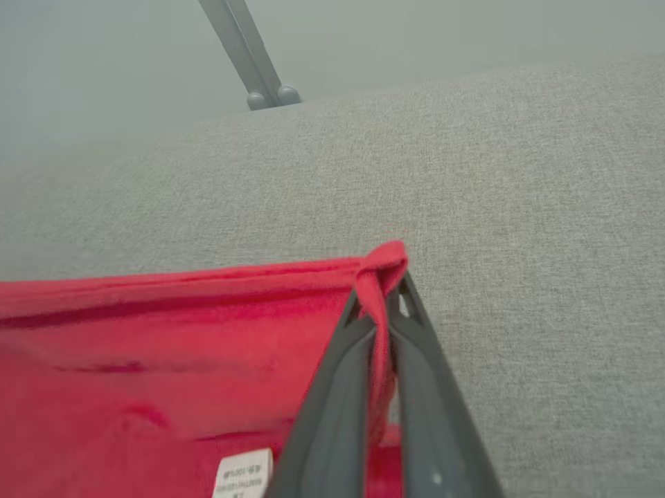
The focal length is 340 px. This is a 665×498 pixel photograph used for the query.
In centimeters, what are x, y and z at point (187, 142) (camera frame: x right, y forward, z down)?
(-14.5, 35.7, -10.7)

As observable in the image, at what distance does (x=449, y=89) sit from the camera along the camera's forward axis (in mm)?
296

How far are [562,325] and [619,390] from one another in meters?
0.032

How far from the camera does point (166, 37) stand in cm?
63.3

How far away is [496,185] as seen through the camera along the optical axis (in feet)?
0.667

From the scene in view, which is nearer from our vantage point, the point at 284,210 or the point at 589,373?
the point at 589,373

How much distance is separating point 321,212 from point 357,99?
6.28 inches

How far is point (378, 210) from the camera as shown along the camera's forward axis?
217mm

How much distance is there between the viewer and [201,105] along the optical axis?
0.737 meters

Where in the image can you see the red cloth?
(135,332)

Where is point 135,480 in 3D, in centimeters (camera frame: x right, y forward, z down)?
(-8.9, 16.1, 10.5)

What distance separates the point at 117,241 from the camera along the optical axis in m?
0.274

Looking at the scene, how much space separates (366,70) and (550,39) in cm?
31.6

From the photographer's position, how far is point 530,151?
0.702 ft

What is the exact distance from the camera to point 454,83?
302mm

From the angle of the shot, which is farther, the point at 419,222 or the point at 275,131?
the point at 275,131

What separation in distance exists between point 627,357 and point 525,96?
0.701ft

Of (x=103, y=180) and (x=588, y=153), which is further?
(x=103, y=180)
